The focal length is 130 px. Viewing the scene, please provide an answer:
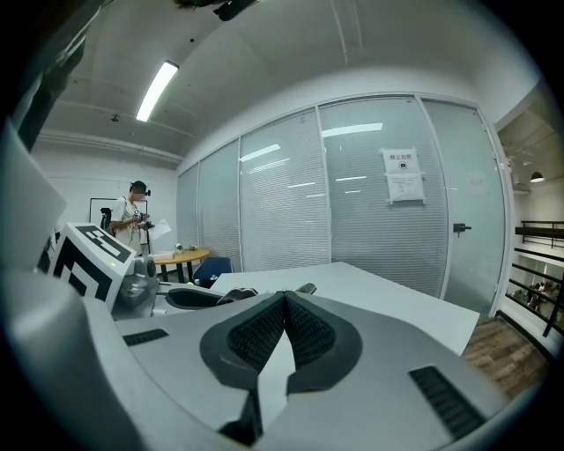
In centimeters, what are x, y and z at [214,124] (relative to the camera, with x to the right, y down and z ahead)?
(-126.1, -183.7, 189.6)

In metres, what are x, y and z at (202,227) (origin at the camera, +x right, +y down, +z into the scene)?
(-1.388, 0.028, 2.041)

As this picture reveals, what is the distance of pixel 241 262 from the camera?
1644 mm

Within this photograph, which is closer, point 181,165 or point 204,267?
point 204,267

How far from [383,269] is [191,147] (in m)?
3.73

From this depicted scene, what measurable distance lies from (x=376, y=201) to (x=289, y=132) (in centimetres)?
113.1

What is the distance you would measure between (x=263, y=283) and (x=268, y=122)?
1.72m

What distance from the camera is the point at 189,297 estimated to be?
0.13 m

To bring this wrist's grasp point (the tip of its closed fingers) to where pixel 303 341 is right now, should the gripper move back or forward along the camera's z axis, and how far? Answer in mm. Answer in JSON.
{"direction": "back", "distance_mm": 33}

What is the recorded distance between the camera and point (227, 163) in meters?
1.71

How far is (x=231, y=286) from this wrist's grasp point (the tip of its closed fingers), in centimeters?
73.8

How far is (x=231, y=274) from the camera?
2.957 ft

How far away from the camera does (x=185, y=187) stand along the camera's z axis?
2.34m

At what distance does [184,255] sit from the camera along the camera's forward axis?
58.15 inches

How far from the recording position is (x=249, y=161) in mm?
1531

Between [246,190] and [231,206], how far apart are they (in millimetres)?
324

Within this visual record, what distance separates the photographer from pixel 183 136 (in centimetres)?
240.2

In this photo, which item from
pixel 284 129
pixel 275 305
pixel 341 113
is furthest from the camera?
pixel 284 129

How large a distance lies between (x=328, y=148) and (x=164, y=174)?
135.93 inches

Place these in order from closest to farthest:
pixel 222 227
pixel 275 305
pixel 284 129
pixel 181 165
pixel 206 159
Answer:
1. pixel 275 305
2. pixel 284 129
3. pixel 222 227
4. pixel 206 159
5. pixel 181 165

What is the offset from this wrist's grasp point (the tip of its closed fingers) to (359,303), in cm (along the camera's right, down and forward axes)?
(32.2, 27.3, 36.4)

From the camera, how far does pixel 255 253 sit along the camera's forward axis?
154.5 cm

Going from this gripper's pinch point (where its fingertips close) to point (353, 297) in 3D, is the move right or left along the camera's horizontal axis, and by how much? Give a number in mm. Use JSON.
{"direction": "right", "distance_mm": 324}

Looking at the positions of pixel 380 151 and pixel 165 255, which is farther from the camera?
pixel 165 255

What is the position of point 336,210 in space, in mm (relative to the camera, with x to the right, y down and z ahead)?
(455, -132, 1118)

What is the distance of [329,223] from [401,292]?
767 millimetres

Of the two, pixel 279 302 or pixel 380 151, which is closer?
pixel 279 302
